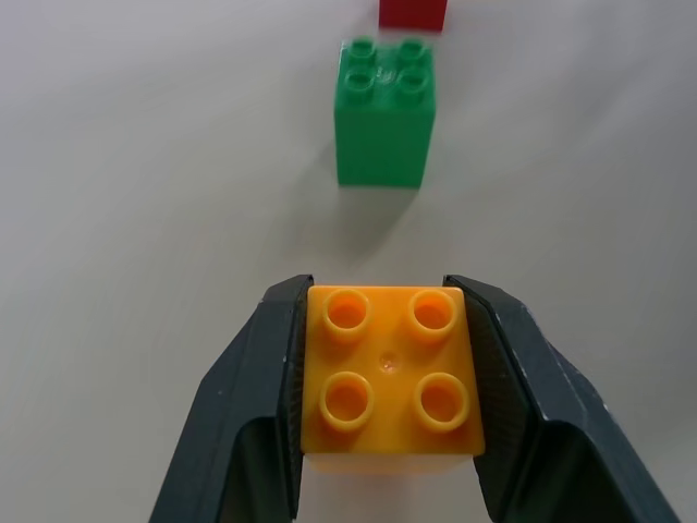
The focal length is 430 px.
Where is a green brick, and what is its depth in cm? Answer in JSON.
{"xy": [386, 93], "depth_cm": 13.3}
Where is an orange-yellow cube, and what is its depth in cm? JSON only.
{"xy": [390, 387], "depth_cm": 7.9}
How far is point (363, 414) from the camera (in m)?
0.073
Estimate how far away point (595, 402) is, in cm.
6.1
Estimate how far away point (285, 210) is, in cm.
15.5
